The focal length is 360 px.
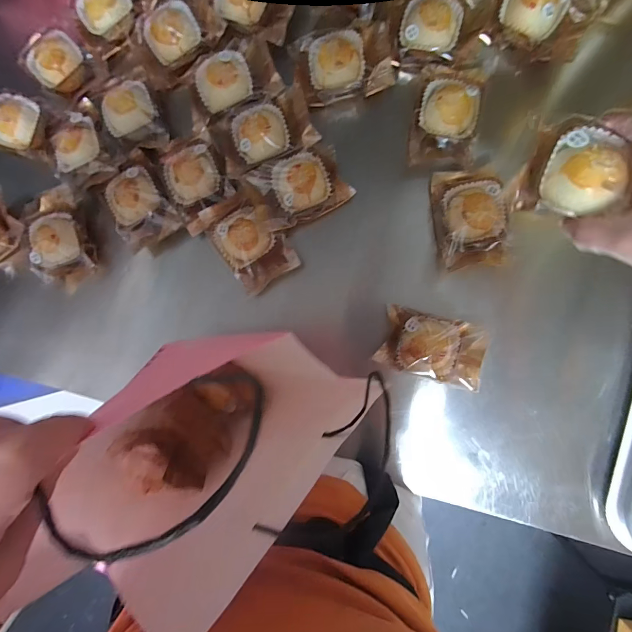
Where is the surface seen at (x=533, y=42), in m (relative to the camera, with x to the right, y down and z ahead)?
(0.255, -0.320, 0.418)

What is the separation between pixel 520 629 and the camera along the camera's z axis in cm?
127.0

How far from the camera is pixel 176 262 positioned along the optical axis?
1.207 m

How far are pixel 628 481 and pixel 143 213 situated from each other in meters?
0.665

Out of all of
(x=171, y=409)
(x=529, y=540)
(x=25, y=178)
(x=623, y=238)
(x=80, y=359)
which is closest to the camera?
(x=623, y=238)

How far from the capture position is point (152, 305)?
118.7cm

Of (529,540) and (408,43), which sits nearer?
(408,43)

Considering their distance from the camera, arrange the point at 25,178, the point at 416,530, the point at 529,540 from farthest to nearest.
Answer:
the point at 529,540 > the point at 25,178 > the point at 416,530

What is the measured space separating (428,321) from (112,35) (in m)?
0.556

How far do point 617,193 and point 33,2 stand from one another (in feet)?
2.826

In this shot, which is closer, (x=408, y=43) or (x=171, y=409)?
(x=171, y=409)

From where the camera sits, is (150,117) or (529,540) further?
(529,540)

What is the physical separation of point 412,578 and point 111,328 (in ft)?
3.509

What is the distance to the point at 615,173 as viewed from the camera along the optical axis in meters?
0.254

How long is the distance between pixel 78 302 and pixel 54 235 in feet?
2.063

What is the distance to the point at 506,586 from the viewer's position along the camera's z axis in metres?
1.286

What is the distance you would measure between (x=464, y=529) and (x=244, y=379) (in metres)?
1.357

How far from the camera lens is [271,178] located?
436 millimetres

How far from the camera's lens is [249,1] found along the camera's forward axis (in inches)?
17.49

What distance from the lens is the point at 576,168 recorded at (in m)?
0.264

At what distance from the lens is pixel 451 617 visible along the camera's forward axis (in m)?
1.330

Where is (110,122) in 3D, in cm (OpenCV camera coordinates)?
(-26.2, -24.7, 45.5)

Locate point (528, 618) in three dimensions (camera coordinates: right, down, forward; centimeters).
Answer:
(75.0, 106.7, 126.2)
